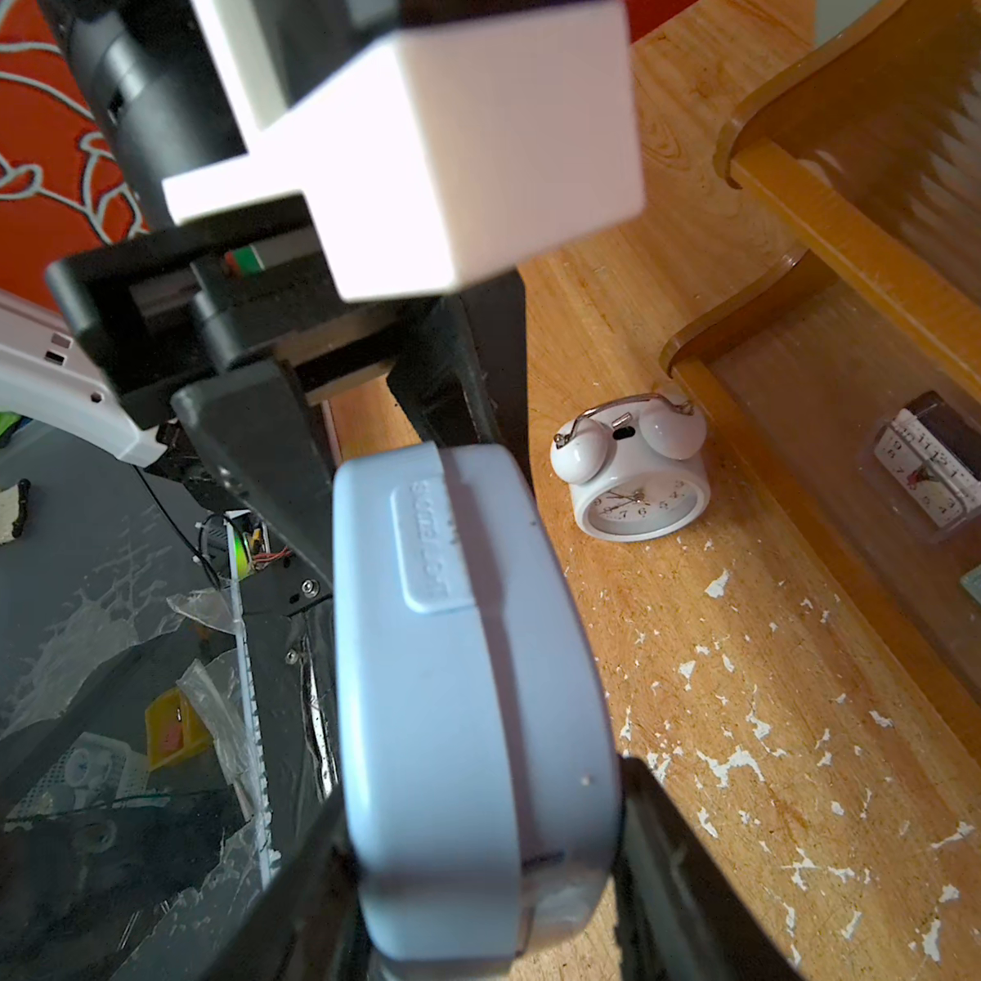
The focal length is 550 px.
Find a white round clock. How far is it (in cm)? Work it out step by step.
Location: (628, 451)
Endpoints: (567, 483), (699, 454)
Size in pixels = sqrt((699 - 567)**2 + (483 - 454)**2) = 135 px
Actual size ~ 7.3 cm
Depth = focal length * actual size / size in pixels = 550 * 7.3 / 135 = 29.7 cm
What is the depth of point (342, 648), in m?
0.081
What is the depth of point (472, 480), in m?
0.104
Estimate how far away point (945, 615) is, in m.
0.303
